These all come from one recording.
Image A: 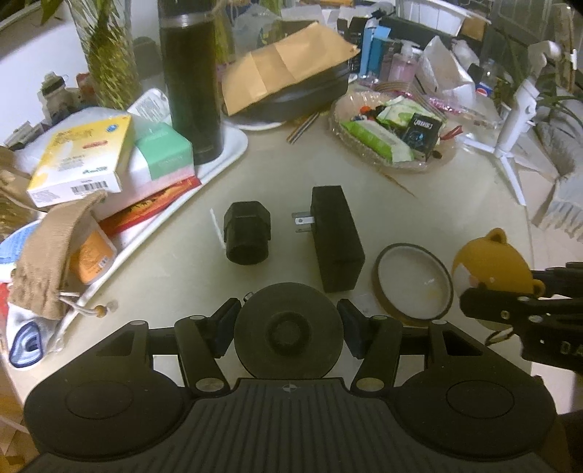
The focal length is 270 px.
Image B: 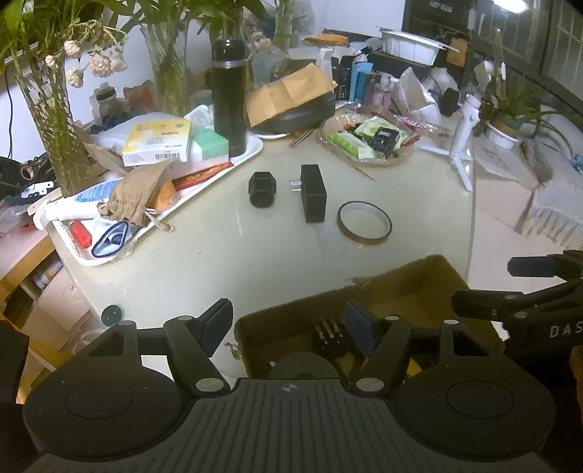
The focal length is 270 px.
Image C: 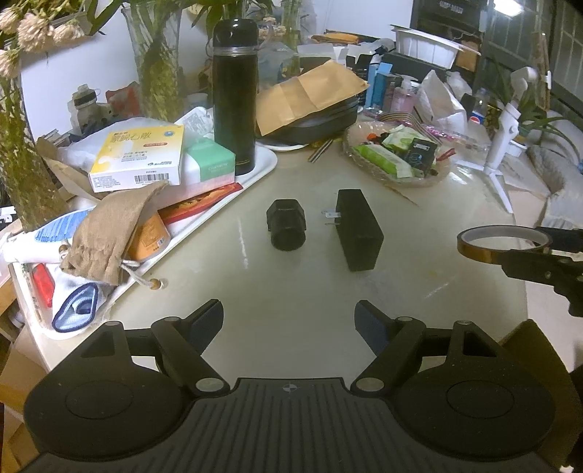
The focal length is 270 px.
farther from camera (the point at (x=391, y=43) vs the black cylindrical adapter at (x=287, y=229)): The point at (x=391, y=43)
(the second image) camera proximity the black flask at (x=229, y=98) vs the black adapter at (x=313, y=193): The black adapter
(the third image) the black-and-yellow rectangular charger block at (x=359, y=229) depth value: 26 cm
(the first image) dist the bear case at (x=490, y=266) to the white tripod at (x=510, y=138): 42 cm
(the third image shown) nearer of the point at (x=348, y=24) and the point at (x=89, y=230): The point at (x=89, y=230)
